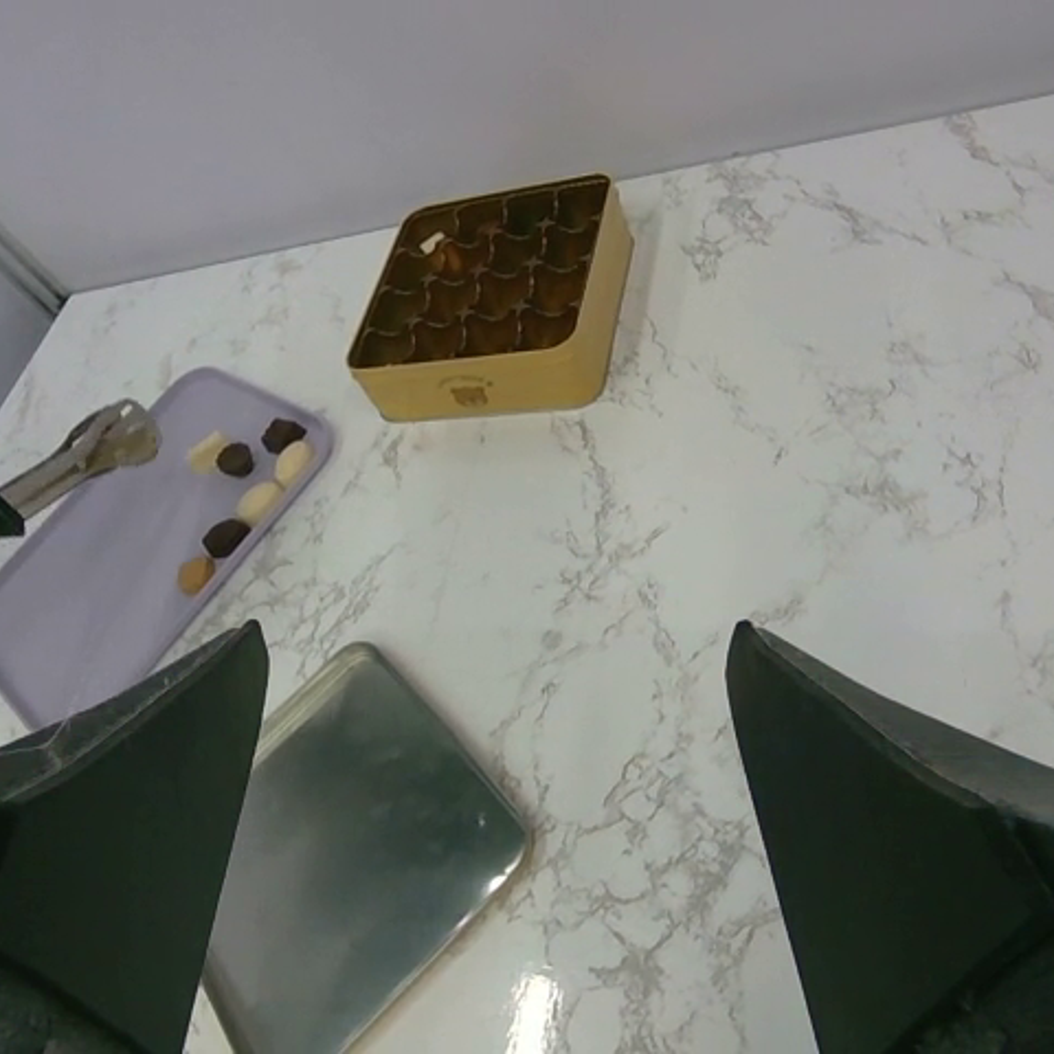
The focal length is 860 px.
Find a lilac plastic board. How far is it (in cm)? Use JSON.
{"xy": [84, 609], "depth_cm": 66.7}
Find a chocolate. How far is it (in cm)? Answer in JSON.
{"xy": [284, 433], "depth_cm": 67.3}
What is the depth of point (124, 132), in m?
0.796
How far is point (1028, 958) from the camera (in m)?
0.065
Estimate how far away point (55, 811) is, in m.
0.080
